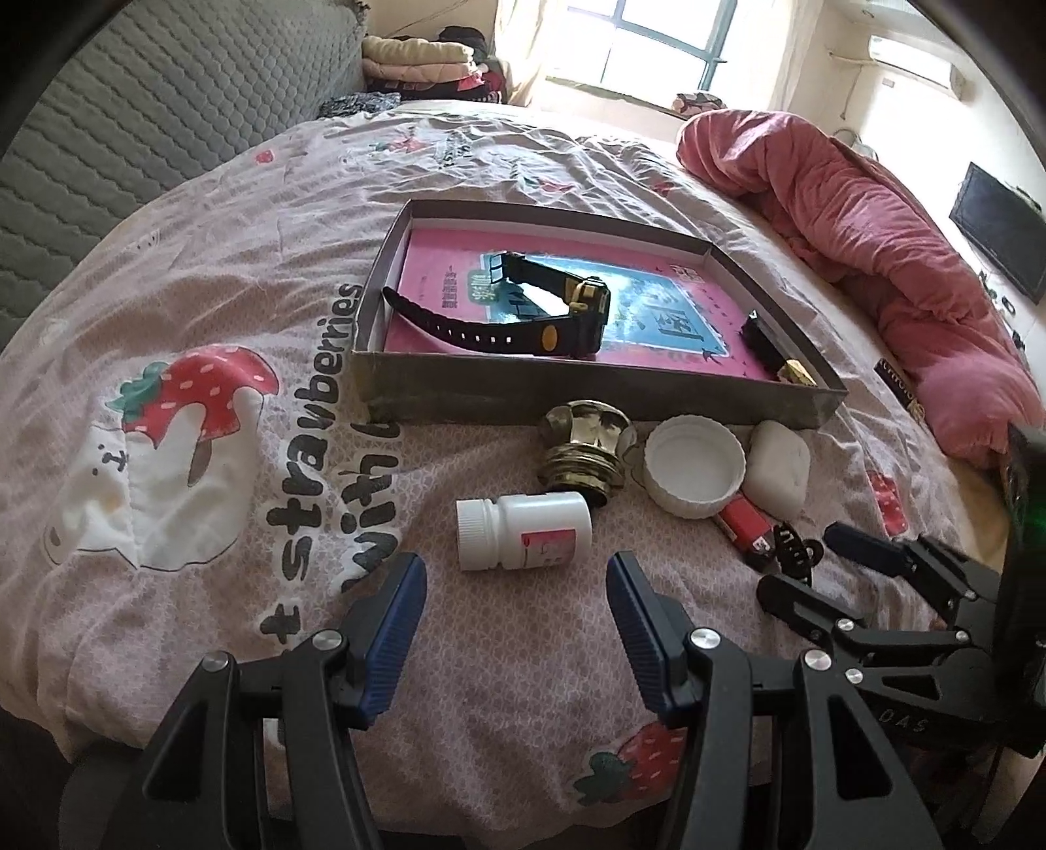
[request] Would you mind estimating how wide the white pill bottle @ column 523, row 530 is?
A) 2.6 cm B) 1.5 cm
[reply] A
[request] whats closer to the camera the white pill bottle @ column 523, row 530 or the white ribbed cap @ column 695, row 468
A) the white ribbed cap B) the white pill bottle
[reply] B
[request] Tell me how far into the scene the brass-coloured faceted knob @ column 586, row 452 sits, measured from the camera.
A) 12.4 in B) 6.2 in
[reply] B
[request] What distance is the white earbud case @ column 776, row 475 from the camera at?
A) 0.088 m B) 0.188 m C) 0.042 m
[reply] B
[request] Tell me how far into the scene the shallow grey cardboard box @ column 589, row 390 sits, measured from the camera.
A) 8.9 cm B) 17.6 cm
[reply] B
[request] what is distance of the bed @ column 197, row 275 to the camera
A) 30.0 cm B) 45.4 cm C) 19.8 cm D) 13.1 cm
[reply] C
